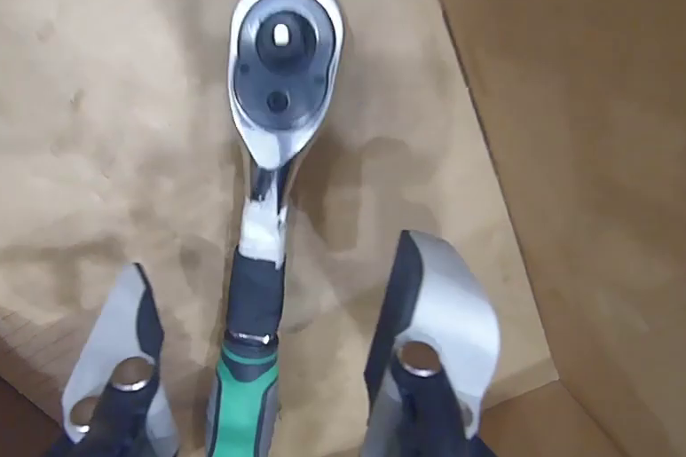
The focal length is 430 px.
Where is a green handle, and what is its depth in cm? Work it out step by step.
Pixel: (242, 401)
Edge pixels: (208, 408), (275, 417)
Size in pixels = √((275 - 208)² + (417 - 408)²) = 68 px
Physical size ≈ 2.7 cm
Distance = focal length × physical size / size in pixels = 430 × 2.7 / 68 = 17.1 cm
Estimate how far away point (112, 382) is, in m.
0.088
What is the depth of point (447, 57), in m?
0.132
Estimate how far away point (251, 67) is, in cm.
11.1
